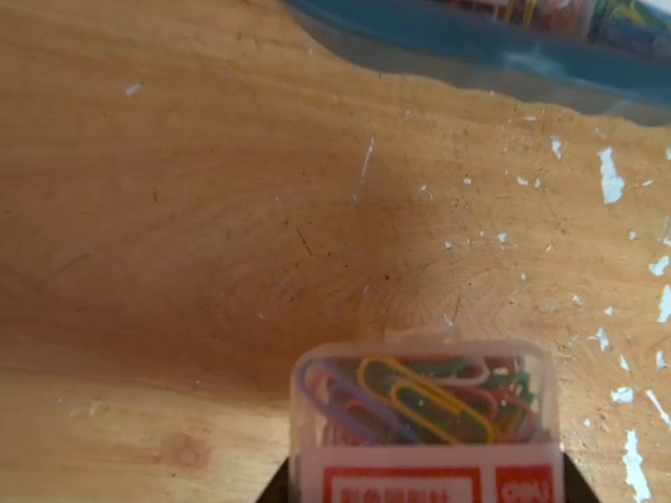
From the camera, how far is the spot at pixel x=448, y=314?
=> About 0.147 m.
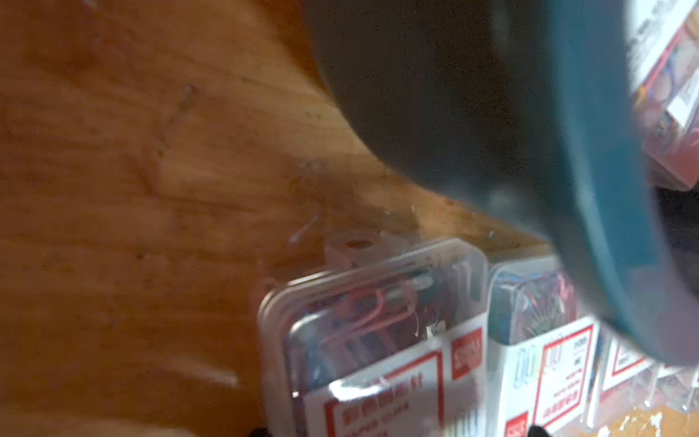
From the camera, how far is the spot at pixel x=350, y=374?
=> About 0.089 m.
